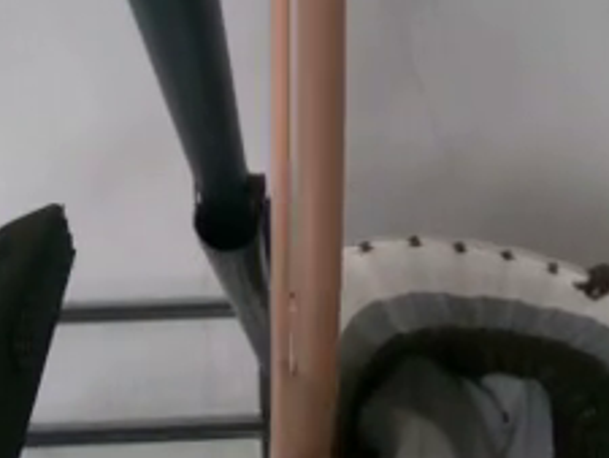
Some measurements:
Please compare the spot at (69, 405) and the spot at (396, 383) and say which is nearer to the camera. The spot at (396, 383)
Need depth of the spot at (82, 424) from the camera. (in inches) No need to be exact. 41 in
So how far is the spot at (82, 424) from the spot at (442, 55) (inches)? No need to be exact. 26 in
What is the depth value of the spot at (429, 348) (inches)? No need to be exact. 37 in
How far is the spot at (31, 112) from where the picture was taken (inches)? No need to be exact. 44 in
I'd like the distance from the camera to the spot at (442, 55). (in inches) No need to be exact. 45 in
